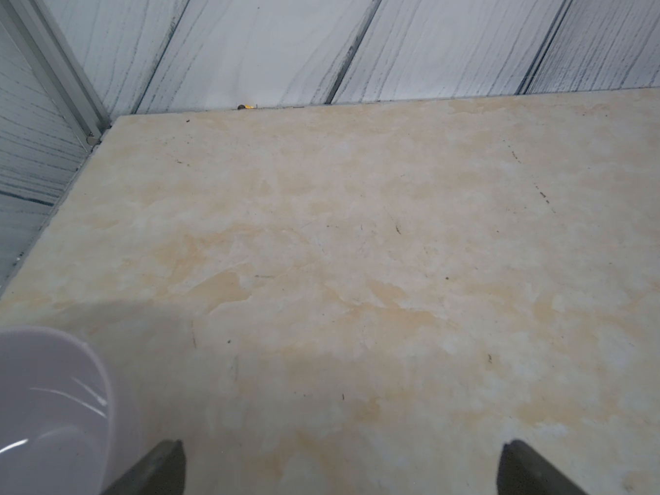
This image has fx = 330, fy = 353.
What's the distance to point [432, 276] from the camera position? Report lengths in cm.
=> around 22.5 cm
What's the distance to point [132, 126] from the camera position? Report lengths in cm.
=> around 35.7 cm
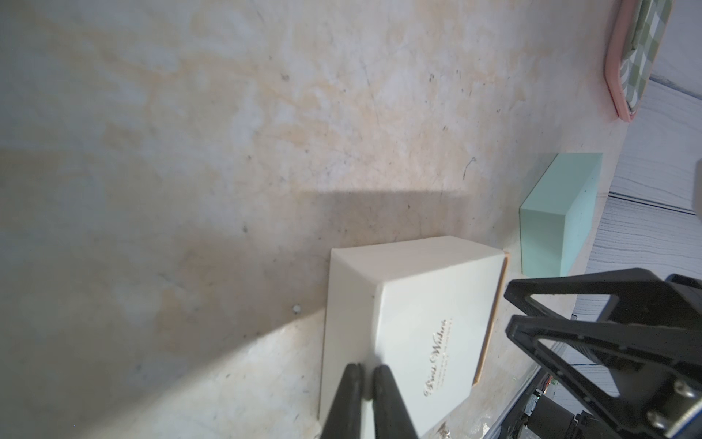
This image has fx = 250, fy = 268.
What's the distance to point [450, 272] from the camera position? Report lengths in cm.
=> around 10.0 cm
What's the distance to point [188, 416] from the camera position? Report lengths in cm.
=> around 8.5 cm
